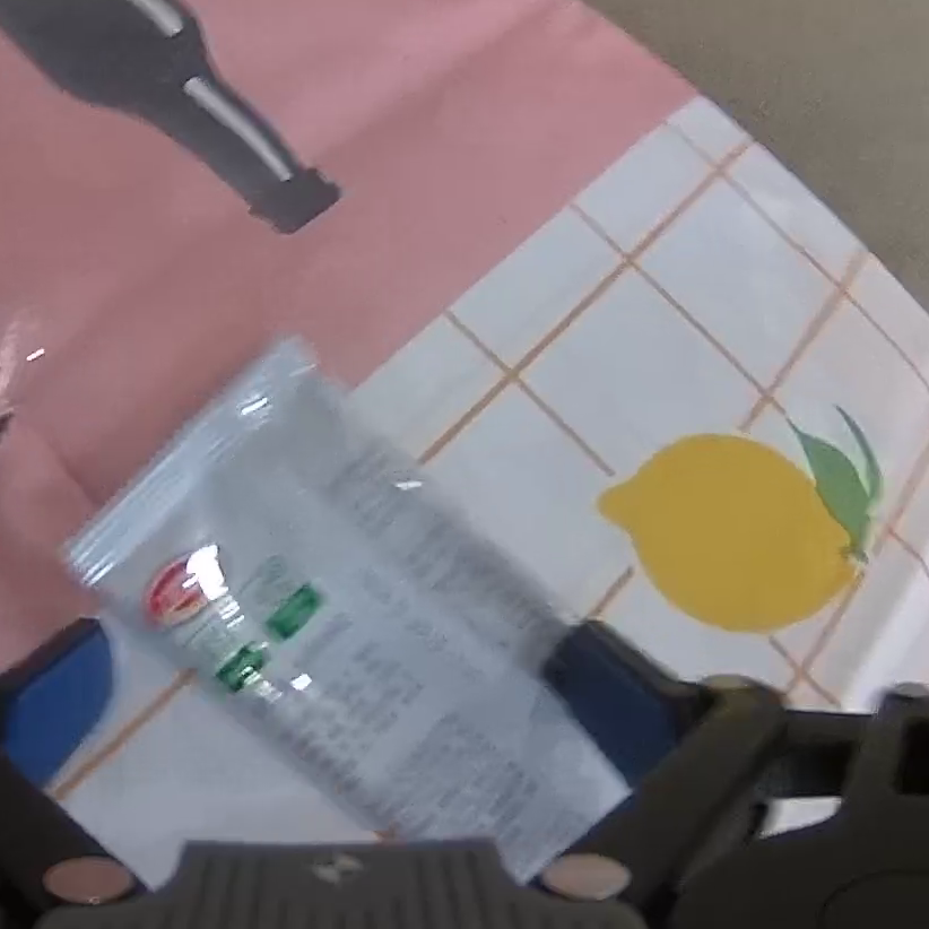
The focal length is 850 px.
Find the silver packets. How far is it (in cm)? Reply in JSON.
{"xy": [354, 635], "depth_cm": 16.1}
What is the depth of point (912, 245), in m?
0.230
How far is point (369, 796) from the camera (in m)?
0.150
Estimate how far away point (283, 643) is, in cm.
15.9
